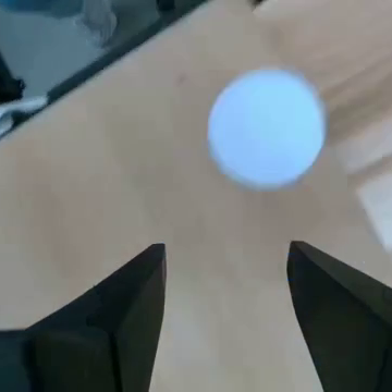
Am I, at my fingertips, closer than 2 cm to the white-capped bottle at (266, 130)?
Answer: No.
